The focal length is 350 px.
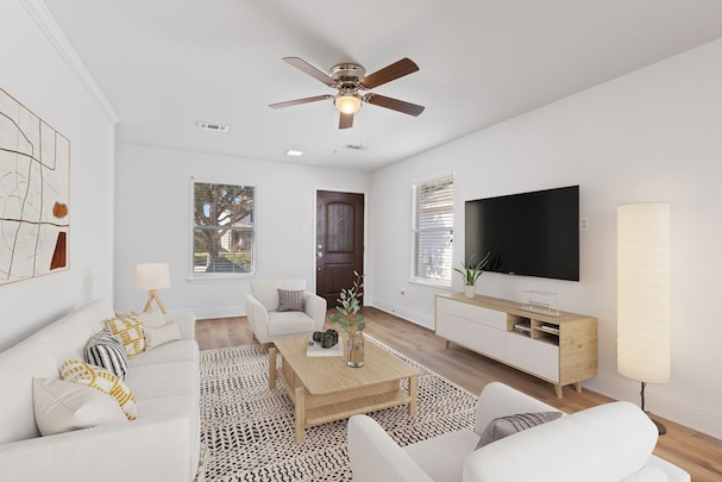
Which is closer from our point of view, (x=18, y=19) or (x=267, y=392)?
(x=18, y=19)

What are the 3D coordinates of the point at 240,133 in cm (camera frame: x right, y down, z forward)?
(-155, -138, 450)

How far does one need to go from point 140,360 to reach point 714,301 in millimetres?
4011

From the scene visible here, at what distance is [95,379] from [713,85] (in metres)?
4.14

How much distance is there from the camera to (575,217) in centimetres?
315

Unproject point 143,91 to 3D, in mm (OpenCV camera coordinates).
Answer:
(-2039, -1402, 3251)

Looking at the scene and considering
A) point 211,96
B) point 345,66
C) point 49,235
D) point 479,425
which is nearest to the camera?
point 479,425

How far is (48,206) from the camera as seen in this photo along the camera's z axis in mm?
2183

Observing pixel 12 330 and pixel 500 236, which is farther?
pixel 500 236

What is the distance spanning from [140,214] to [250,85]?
3198mm

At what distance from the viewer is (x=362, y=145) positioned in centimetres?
494

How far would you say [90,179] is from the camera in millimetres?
3246

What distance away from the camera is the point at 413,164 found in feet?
18.5

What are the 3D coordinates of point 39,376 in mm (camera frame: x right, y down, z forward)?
(-1386, 585, 1486)

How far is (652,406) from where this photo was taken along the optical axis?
8.98ft

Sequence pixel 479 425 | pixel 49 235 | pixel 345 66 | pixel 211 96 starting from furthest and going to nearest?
pixel 211 96 → pixel 345 66 → pixel 49 235 → pixel 479 425

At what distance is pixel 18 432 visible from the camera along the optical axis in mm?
1252

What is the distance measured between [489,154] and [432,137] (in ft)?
2.59

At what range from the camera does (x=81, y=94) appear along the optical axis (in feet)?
9.57

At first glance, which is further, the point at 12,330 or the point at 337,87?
the point at 337,87

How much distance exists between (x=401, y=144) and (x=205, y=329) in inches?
150

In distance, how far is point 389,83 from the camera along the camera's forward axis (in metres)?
3.07

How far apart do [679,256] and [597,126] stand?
1249 mm
